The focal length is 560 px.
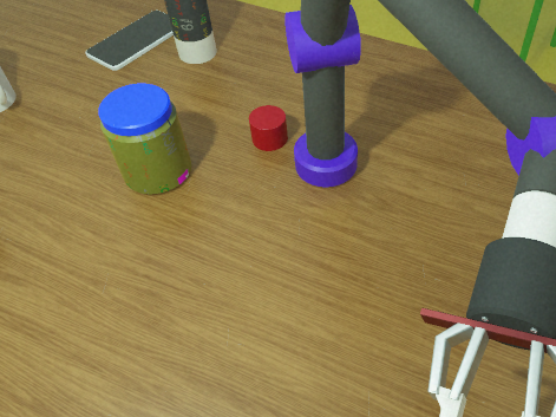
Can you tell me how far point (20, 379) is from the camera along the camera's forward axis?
1.927 feet

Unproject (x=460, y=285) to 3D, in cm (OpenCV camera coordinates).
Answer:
(20.3, 8.5, 60.3)

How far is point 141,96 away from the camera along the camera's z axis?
676mm

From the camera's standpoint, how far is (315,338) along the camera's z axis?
1.906 feet

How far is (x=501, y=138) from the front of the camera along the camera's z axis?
74.2 cm

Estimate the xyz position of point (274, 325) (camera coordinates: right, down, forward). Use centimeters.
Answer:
(-0.2, 12.3, 59.6)

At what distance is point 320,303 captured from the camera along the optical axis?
0.607 metres

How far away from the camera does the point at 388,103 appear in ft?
2.649

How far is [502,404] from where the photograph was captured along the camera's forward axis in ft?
1.693

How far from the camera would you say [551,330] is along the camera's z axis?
362mm

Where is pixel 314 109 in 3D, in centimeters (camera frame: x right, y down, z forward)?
(4.3, -11.3, 63.7)

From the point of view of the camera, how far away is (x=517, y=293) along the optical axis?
1.210 feet

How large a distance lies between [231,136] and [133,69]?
23.0 centimetres
